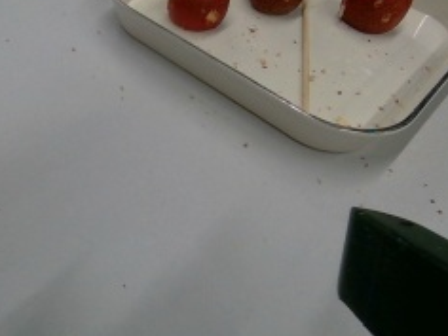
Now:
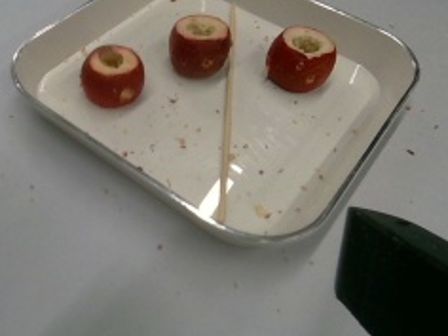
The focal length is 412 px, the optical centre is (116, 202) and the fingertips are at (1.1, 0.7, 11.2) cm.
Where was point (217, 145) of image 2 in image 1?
[296, 68]
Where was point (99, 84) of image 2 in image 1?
[189, 3]
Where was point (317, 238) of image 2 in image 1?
[397, 145]
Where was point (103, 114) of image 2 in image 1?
[187, 34]
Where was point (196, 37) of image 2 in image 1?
out of view
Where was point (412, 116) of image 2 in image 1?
out of view
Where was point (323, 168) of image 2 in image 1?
[399, 94]
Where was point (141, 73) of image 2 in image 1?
out of view
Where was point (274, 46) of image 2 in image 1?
out of view
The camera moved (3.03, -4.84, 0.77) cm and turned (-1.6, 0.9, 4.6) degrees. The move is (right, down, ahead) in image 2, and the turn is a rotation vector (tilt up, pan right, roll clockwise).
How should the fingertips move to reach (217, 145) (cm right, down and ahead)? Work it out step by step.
Match in image 1: (296, 68)
Lens distortion: small
With the camera's turn undone = (296, 68) rotated by (1.6, -0.9, -4.6) degrees = (278, 42)
Disparity in y = 42 - 145 = -103 px
Pixels from centre = 42 - 202 = -160 px
Depth = (focal length * move down - pixels from centre * move ahead) / disparity = (412 * (-4.84) - (-160) * 0.77) / (-103) = (-1994.08 - (-123.2)) / (-103) = -1870.88 / (-103) = 18.2 cm
Right of the camera = (x - centre x) * depth / focal length = (217 - 116) * 18.2 / 412 = 4.5 cm
Down from the camera = (y - centre y) * depth / focal length = (145 - 202) * 18.2 / 412 = -2.5 cm
Offset = (right, down, depth) - fingertips = (4.5, -2.5, 18.2) - (1.1, 0.7, 11.2) = (3.4, -3.2, 7.0) cm
Is that point where the fingertips would close? no
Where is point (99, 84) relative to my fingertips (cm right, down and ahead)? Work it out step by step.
Match in image 1: (189, 3)
Lens distortion: small
With the camera's turn undone = (189, 3) rotated by (1.6, -0.9, -4.6) degrees = (167, -16)
Disparity in y = -16 - 84 = -100 px
Pixels from centre = -16 - 202 = -218 px
Depth = (focal length * move down - pixels from centre * move ahead) / disparity = (412 * (-4.84) - (-218) * 0.77) / (-100) = (-1994.08 - (-167.86)) / (-100) = -1826.22 / (-100) = 18.3 cm
Right of the camera = (x - centre x) * depth / focal length = (99 - 116) * 18.3 / 412 = -0.8 cm
Down from the camera = (y - centre y) * depth / focal length = (84 - 202) * 18.3 / 412 = -5.2 cm
Offset = (right, down, depth) - fingertips = (-0.8, -5.2, 18.3) - (1.1, 0.7, 11.2) = (-1.9, -5.9, 7.1) cm
Is that point where the fingertips would close? no
